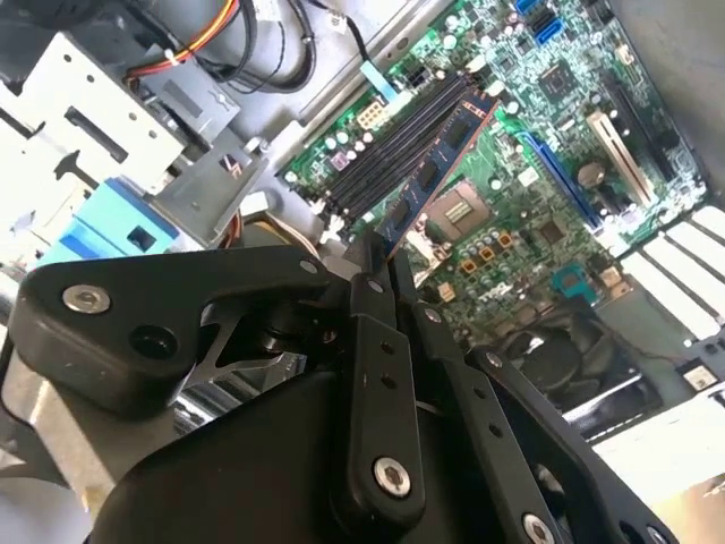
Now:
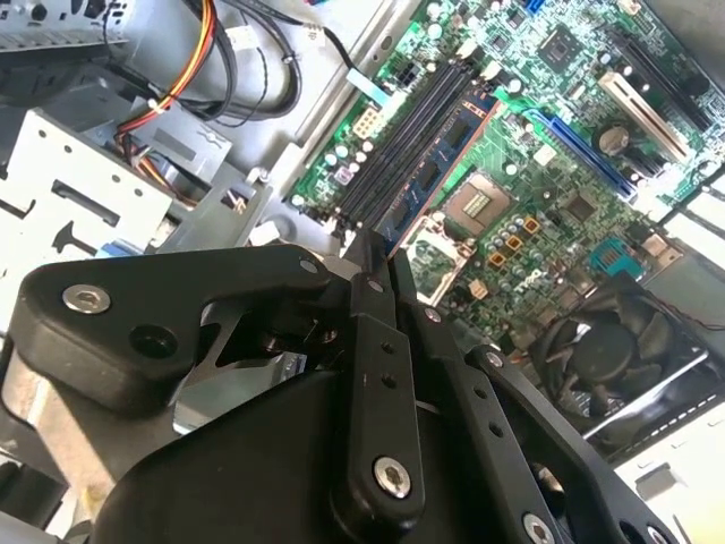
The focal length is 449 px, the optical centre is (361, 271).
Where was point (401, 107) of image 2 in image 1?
[405, 106]
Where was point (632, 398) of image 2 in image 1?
[570, 408]
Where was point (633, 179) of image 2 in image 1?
[602, 214]
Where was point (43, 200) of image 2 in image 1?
[54, 123]
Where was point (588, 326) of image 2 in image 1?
[541, 341]
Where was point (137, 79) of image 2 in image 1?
[156, 28]
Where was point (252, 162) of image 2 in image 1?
[252, 132]
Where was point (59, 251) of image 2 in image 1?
[59, 177]
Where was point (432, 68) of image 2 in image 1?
[441, 76]
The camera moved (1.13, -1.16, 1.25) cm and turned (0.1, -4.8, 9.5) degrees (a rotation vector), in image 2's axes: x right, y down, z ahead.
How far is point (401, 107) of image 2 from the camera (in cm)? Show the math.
Match in image 1: (405, 106)
Lens distortion: small
With the camera's turn undone = (405, 106) rotated by (-0.1, 4.8, -9.5) degrees = (415, 97)
Shift in x = 415 - 401 = 14 px
Pixels from centre = 415 - 361 = 54 px
Depth = (focal length * move right - pixels from centre * move ahead) / shift = (449 * 1.13 - 54 * 1.25) / 14 = (507.37 - 67.5) / 14 = 439.87 / 14 = 31.4 cm
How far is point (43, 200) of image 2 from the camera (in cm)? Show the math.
Match in image 1: (54, 123)
Lens distortion: small
With the camera's turn undone = (54, 123) rotated by (-0.1, 4.8, -9.5) degrees = (88, 179)
Shift in x = 88 - 43 = 45 px
Pixels from centre = 88 - 361 = -273 px
Depth = (focal length * move right - pixels from centre * move ahead) / shift = (449 * 1.13 - (-273) * 1.25) / 45 = (507.37 - (-341.25)) / 45 = 848.62 / 45 = 18.9 cm
